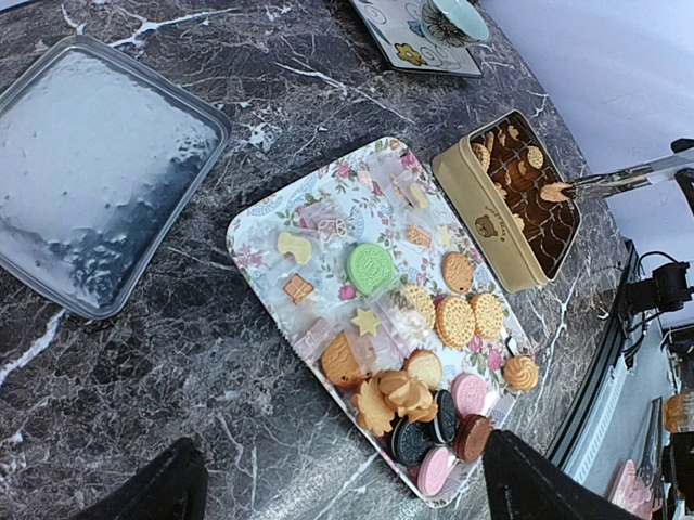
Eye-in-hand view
For the fingertips to be even with the gold tin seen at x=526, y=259, the arm must advance 10.3 inches.
For the fingertips to be even with the floral tray seen at x=374, y=210, the arm must advance 10.1 inches.
The lateral move that lines the hand up with the gold tin is 7.5 inches right.
